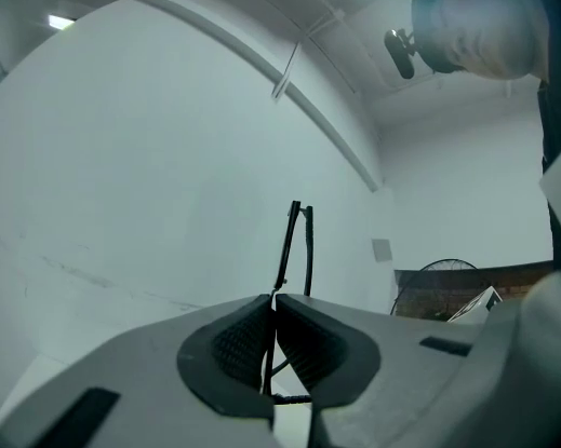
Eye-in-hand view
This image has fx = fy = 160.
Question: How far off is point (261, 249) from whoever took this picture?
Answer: Approx. 58.9 cm.

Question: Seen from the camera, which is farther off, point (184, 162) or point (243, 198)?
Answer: Point (243, 198).

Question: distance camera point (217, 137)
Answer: Approx. 50.2 cm.

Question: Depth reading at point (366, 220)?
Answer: Approx. 128.6 cm.

